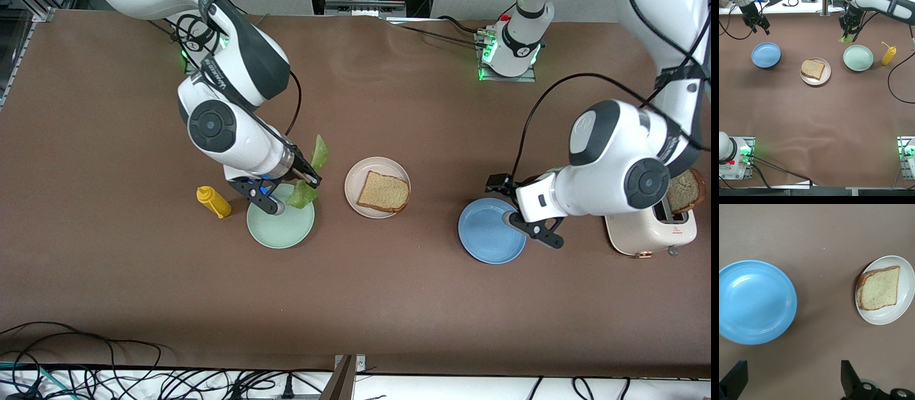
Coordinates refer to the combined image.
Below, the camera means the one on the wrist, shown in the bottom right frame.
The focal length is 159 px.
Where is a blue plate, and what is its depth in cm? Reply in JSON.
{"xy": [751, 302], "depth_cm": 37.2}
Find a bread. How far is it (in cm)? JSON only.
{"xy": [879, 287], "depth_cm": 42.4}
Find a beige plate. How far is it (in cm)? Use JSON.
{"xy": [907, 281], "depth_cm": 45.5}
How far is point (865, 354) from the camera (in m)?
0.509
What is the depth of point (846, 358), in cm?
49.3
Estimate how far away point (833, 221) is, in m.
0.377
